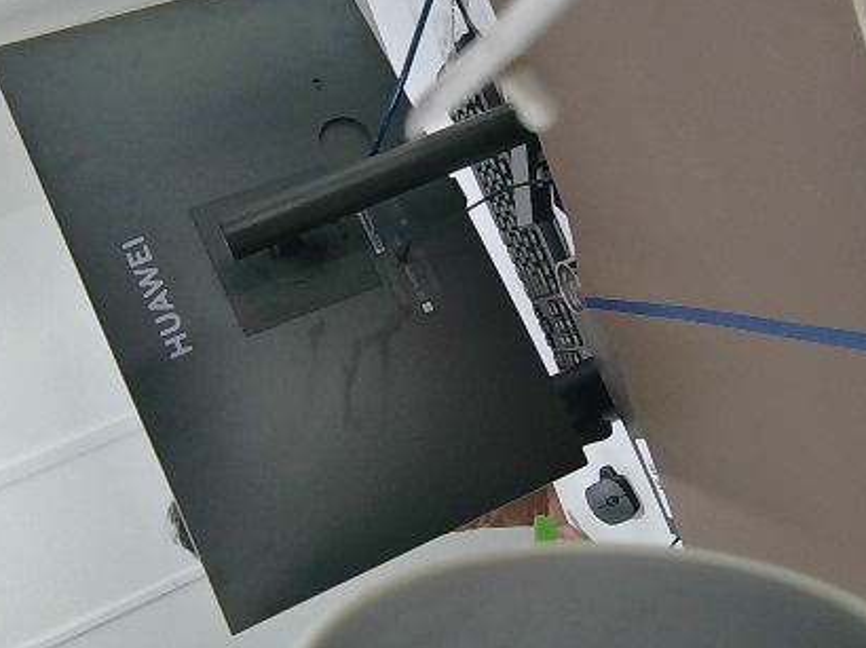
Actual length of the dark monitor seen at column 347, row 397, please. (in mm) 526 millimetres
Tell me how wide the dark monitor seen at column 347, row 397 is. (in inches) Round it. 12 inches
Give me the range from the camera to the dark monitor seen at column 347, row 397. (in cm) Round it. 79 centimetres
